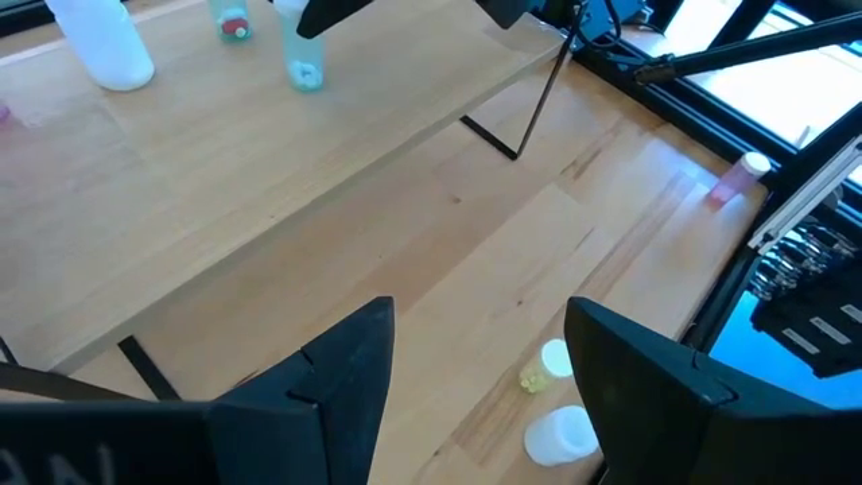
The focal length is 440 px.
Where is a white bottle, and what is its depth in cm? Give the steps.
Position in the image: (94, 20)
Opposite edges: (76, 52), (132, 22)
Apparent span = √((132 - 76)² + (52 - 22)²) = 64 px
Physical span ≈ 3.4 cm
Depth = focal length · physical span / apparent span = 440 · 3.4 / 64 = 23.4 cm
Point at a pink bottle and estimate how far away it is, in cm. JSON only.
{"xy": [752, 166], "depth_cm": 44.4}
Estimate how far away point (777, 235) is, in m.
0.454
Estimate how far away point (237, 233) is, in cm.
22.3
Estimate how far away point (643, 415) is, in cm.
7.0
